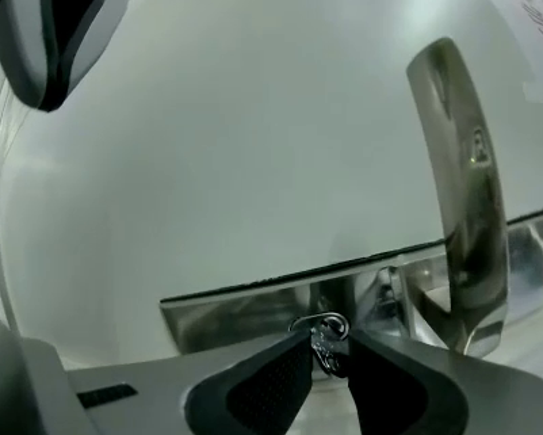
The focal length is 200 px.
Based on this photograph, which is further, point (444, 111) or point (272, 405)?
point (272, 405)

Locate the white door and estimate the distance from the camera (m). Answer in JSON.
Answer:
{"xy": [233, 90], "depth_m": 0.145}

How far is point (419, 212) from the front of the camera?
0.10 metres

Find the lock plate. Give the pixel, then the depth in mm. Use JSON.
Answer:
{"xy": [241, 300], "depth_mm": 134}

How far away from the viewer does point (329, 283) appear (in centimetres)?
11.4

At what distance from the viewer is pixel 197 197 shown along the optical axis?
0.15m

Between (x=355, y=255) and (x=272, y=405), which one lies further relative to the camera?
(x=355, y=255)

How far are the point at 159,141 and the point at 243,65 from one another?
0.09m

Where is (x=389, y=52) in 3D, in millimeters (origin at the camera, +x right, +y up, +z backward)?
(75, 122, -109)

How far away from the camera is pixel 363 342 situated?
0.08 m

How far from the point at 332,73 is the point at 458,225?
126 mm

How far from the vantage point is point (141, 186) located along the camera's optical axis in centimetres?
17.1

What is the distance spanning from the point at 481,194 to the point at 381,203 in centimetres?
6.6

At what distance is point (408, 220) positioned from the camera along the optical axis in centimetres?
10.4

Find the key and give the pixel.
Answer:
(327, 329)

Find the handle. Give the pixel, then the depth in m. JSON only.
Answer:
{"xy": [462, 184], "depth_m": 0.049}

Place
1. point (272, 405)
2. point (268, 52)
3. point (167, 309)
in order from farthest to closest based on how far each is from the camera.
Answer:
point (167, 309), point (268, 52), point (272, 405)

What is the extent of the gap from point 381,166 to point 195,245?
138 millimetres

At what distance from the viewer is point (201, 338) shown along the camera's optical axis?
0.15m

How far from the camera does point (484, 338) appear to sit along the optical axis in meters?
0.04

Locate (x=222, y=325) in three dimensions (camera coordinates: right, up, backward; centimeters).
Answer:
(-3.8, -7.6, -13.9)
